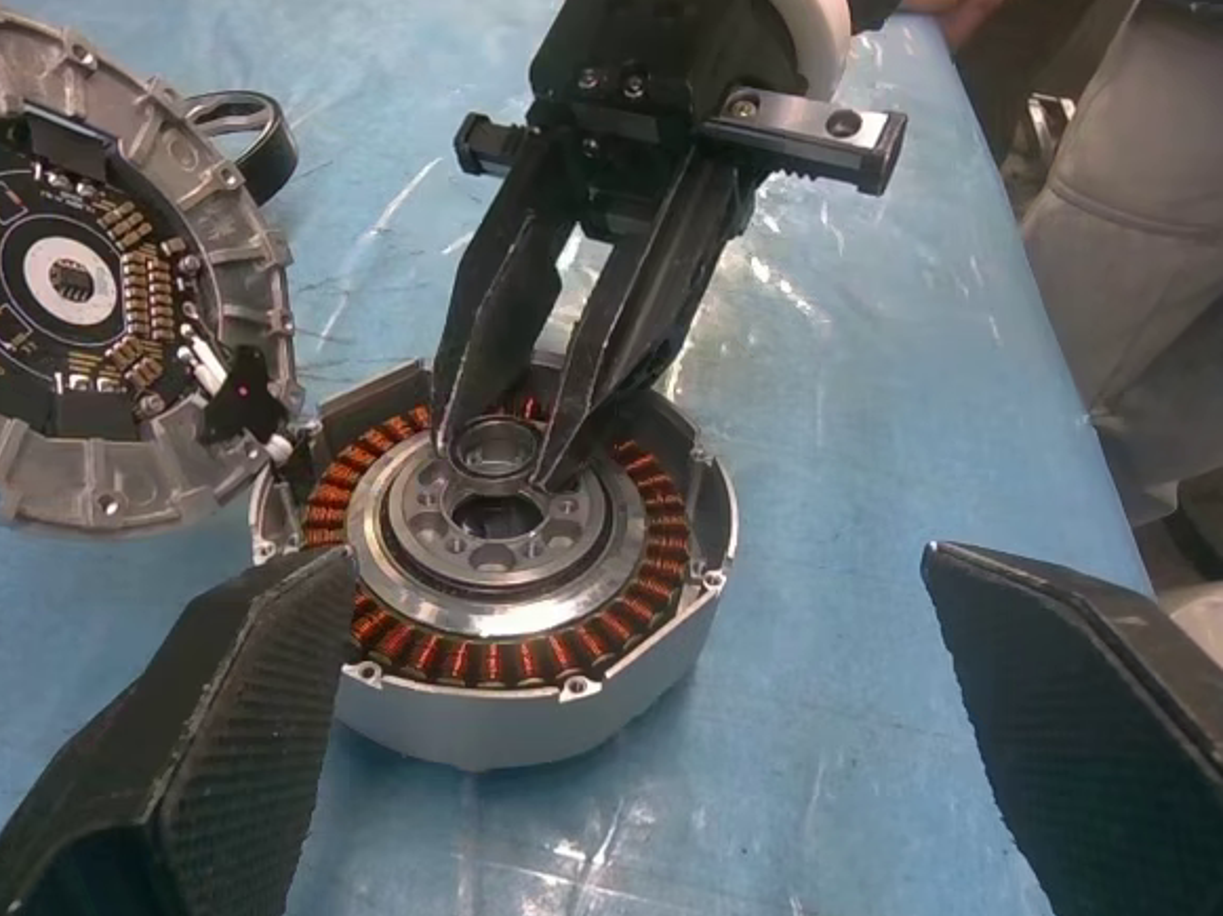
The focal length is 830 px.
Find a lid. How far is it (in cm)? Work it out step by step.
Position in the image: (78, 260)
Opposite edges: (88, 43), (88, 533)
Apparent span = 533 - 43 = 490 px
True span ≈ 7.3 cm
Depth = focal length × true span / apparent span = 830 × 7.3 / 490 = 12.4 cm
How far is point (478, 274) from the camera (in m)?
0.155
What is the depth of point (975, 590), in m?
0.090
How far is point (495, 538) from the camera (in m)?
0.155
